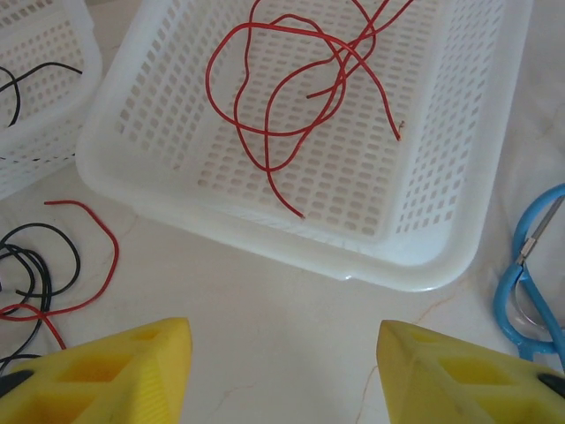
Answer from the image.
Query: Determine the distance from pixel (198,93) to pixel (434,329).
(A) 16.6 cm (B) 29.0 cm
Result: B
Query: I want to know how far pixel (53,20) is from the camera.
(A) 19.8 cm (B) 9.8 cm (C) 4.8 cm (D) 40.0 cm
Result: D
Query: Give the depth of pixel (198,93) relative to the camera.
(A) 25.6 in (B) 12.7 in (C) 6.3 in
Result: B
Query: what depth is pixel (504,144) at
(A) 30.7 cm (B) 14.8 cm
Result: A
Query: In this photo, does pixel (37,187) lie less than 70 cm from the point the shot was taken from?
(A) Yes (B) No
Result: A
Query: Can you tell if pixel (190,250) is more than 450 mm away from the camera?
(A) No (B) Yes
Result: A
